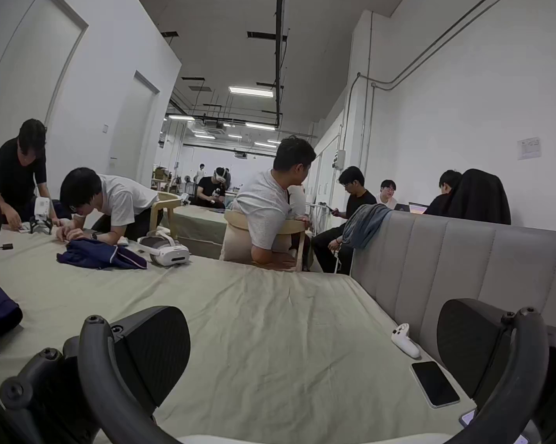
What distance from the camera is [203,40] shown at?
4917 mm

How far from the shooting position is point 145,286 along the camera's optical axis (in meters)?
0.682

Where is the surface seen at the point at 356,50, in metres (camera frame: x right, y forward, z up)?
(1.621, 3.702, 3.821)

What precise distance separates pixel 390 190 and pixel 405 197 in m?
0.256

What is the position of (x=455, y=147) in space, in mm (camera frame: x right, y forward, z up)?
(1855, 1722, 753)

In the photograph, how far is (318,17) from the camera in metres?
3.688

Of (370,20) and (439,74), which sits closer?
(439,74)

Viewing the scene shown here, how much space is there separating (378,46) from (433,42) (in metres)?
1.856

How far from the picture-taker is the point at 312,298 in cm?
82.7

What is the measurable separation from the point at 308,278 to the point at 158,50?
3.970 meters

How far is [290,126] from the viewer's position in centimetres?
756.6

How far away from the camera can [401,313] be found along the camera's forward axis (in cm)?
61.4

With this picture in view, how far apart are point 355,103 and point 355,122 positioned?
1.436ft

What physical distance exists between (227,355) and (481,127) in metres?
2.472

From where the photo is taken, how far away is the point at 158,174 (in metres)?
6.082

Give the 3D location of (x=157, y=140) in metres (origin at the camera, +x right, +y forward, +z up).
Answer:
(-2.290, 3.611, 1.425)

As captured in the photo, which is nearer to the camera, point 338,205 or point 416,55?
point 416,55

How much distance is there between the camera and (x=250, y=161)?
7.267 m

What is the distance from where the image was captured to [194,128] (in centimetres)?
718.8

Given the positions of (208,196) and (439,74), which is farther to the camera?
(208,196)

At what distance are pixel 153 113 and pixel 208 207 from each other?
1961 millimetres

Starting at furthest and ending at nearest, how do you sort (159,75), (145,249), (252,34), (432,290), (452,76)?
(252,34)
(159,75)
(452,76)
(145,249)
(432,290)

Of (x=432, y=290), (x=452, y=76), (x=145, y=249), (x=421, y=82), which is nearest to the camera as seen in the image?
(x=432, y=290)
